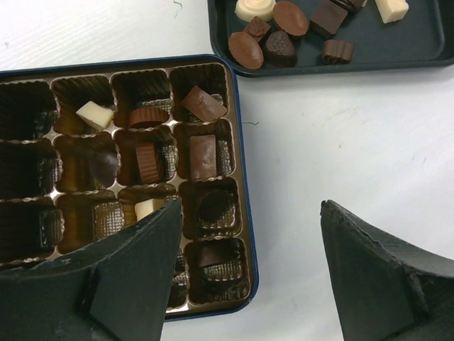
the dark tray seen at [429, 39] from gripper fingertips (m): 0.270
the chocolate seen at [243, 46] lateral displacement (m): left 0.007
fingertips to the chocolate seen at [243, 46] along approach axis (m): 0.172
